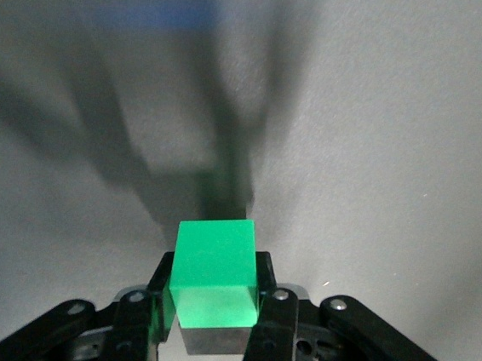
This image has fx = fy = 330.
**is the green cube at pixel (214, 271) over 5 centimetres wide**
no

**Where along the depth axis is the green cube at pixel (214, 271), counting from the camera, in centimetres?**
about 12.9 centimetres

